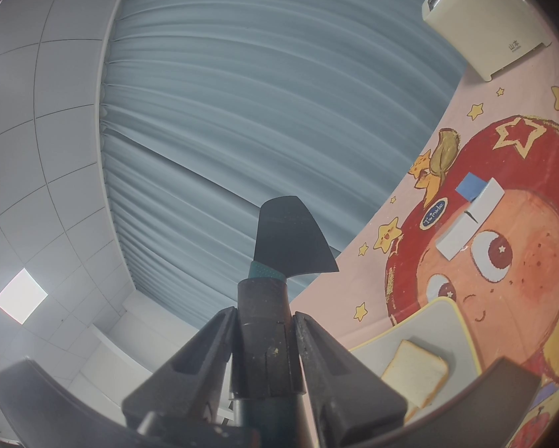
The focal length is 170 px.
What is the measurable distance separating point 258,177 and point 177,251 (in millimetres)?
1155

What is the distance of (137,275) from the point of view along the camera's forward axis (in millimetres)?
2200

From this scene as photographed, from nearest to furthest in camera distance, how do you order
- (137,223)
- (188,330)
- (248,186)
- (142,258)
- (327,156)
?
(327,156) → (248,186) → (137,223) → (142,258) → (188,330)

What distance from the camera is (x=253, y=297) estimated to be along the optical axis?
82 millimetres

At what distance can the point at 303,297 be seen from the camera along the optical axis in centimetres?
59.5

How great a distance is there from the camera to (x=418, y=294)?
200 mm

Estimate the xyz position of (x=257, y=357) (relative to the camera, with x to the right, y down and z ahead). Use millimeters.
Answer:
(-9, 58, 63)

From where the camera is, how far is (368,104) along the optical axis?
2.090 feet

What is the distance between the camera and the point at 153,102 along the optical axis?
2.725 feet

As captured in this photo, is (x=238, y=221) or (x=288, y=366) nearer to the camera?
(x=288, y=366)

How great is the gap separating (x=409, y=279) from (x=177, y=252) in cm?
177.4

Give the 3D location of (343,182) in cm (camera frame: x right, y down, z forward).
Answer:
(35.3, -22.5, 91.2)

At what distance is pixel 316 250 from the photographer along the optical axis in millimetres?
130

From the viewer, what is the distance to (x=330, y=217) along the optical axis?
95.9 centimetres

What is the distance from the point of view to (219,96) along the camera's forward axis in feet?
2.479

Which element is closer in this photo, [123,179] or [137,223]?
[123,179]

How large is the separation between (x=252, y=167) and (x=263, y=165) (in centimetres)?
6.5

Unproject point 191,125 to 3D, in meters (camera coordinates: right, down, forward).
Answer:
(-0.528, -0.602, 0.877)

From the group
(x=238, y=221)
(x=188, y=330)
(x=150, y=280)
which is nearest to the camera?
(x=238, y=221)

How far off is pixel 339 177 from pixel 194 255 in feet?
4.462

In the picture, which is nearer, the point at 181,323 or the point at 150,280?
the point at 150,280

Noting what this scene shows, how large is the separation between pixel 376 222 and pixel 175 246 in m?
1.638

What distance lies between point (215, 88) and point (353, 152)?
2.606 feet
